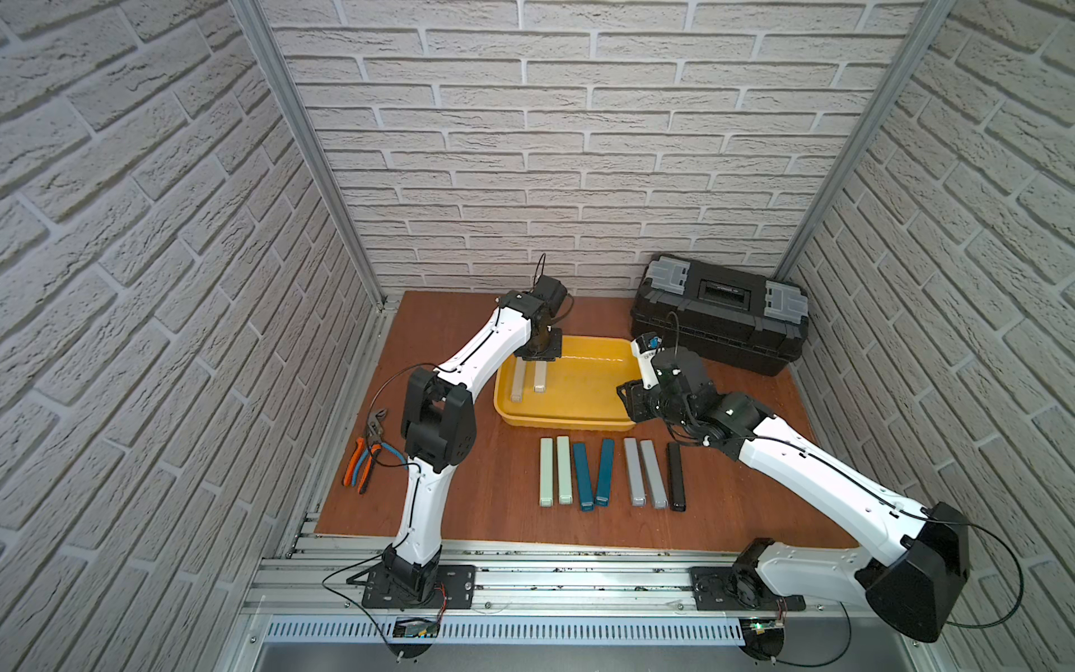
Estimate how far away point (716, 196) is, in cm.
101.1
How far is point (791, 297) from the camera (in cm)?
99.8
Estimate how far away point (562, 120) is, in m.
0.869
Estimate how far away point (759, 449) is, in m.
0.503
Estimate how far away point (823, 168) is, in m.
0.953
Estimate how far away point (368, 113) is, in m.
0.861
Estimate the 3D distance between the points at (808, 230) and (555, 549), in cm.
98.3
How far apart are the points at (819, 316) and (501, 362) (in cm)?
85.8
